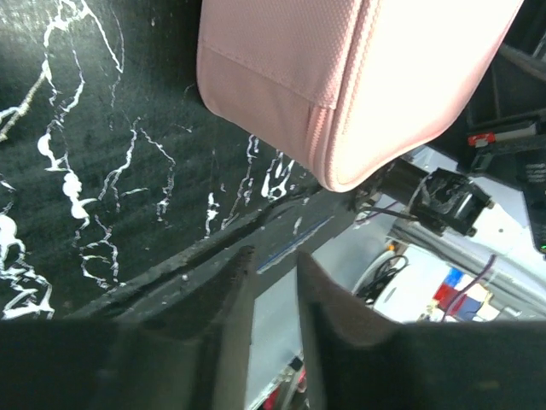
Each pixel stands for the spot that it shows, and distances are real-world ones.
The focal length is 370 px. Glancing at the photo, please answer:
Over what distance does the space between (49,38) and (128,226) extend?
113 millimetres

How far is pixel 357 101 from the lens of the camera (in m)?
0.150

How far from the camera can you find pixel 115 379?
0.140 feet

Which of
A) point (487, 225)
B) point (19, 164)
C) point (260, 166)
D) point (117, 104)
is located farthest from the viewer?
point (487, 225)

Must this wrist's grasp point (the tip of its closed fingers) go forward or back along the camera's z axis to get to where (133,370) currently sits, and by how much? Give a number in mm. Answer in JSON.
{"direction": "back", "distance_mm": 103}

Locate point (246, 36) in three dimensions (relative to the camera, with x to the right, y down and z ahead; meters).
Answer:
(-0.011, -0.075, 0.164)

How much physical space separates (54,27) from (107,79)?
30 millimetres

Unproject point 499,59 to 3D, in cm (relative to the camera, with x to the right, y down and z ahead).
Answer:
(18.4, -11.8, 29.4)

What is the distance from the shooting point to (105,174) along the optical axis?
19.4cm

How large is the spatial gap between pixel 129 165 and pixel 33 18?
8.2cm

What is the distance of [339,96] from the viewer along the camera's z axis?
14.6cm

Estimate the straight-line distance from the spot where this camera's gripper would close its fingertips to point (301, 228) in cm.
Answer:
30.2

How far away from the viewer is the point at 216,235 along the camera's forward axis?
1.013 feet

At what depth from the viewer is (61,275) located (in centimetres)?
20.6

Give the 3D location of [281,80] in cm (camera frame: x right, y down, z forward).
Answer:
(0.4, -5.4, 16.0)

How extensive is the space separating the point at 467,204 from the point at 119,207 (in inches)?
17.79

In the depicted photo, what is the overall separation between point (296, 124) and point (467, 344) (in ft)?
0.458

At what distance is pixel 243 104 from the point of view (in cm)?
18.8

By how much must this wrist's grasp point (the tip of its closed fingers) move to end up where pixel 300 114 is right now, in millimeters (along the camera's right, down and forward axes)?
(12, -58, 11)

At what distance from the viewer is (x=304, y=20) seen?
14.2 centimetres

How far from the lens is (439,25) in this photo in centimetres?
17.6

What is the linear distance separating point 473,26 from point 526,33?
1.095 ft

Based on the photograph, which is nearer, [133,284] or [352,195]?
[133,284]

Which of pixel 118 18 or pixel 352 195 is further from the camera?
pixel 352 195

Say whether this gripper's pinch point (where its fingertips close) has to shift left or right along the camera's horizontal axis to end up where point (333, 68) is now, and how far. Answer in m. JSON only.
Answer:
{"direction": "right", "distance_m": 0.023}

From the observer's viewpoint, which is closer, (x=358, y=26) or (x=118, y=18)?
(x=358, y=26)

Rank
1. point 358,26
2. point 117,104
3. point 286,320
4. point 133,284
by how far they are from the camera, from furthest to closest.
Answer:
point 286,320 > point 133,284 > point 117,104 > point 358,26
